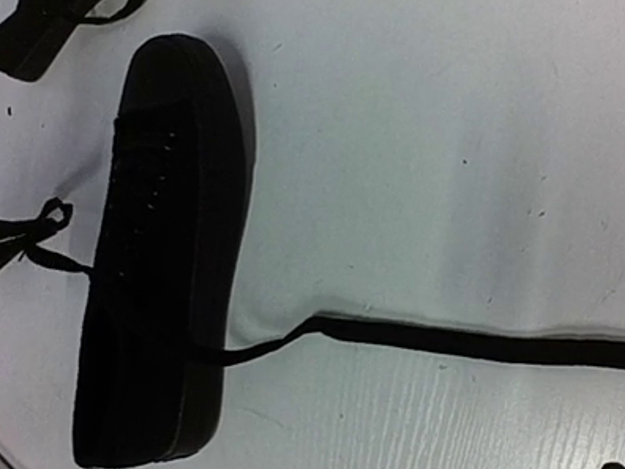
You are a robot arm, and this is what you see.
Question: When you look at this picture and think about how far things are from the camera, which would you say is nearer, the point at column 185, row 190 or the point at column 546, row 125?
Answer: The point at column 546, row 125, by the look of it.

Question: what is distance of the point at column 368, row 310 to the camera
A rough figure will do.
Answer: Close to 252 millimeters.

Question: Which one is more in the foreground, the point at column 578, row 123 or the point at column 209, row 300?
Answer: The point at column 578, row 123, I think.

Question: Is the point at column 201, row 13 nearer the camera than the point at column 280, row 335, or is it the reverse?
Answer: The point at column 280, row 335 is nearer.

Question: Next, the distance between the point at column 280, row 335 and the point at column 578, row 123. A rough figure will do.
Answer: That's roughly 177 millimeters.

